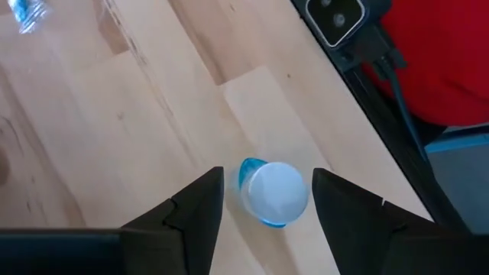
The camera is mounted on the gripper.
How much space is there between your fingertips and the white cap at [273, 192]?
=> 1.4 cm from the fingertips.
